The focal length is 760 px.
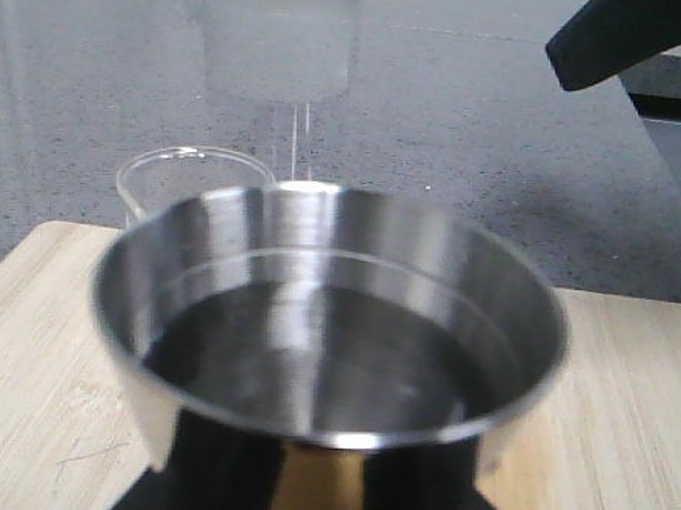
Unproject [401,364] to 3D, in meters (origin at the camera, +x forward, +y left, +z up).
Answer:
(0.097, -0.008, -0.014)

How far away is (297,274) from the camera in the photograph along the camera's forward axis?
98 millimetres

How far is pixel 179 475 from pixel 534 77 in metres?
0.597

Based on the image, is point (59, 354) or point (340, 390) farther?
point (59, 354)

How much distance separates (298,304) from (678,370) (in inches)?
8.45

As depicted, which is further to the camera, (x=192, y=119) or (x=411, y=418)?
(x=192, y=119)

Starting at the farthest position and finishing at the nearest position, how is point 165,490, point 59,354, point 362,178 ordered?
point 362,178
point 59,354
point 165,490

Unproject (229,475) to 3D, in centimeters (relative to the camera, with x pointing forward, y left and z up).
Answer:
(6.3, 0.9, -1.8)

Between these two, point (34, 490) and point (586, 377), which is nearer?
point (34, 490)

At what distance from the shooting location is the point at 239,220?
0.092 meters

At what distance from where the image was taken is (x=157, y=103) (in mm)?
506

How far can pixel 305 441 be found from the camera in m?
0.057

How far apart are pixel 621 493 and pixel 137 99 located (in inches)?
15.85

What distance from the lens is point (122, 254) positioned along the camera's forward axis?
3.13 inches

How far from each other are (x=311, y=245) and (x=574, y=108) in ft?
1.659

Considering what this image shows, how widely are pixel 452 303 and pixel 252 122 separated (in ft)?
1.364

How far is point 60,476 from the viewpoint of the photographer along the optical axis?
20.7 cm

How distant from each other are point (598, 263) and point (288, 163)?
17.8 cm

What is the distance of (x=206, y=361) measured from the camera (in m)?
0.095

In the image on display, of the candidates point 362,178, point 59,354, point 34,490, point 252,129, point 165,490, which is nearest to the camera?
point 165,490

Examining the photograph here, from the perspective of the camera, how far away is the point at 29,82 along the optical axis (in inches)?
20.53

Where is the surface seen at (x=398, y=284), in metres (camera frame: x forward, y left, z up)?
(0.096, -0.007, -0.004)

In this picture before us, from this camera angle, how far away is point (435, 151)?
1.550 feet
